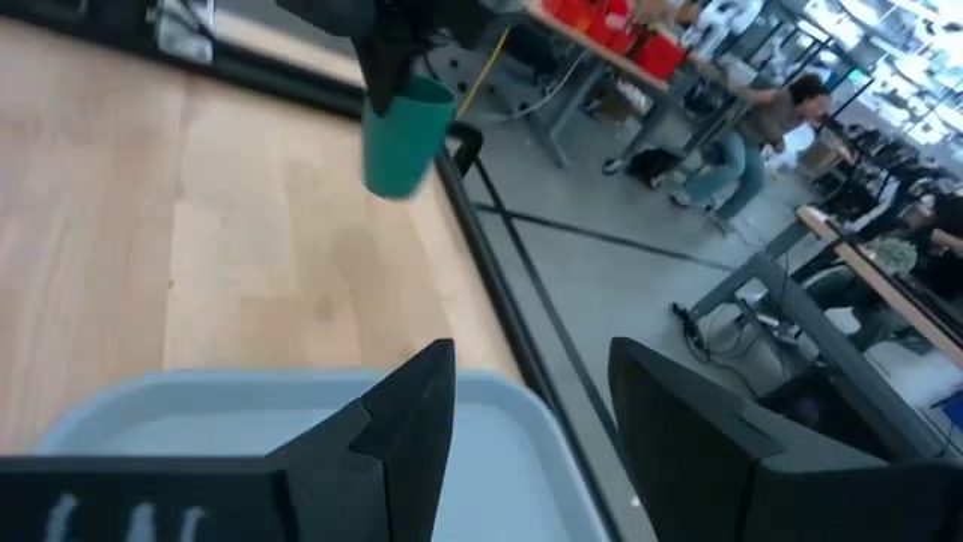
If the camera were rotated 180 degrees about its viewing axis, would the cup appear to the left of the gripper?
no
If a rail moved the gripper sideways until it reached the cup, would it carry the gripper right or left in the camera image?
left
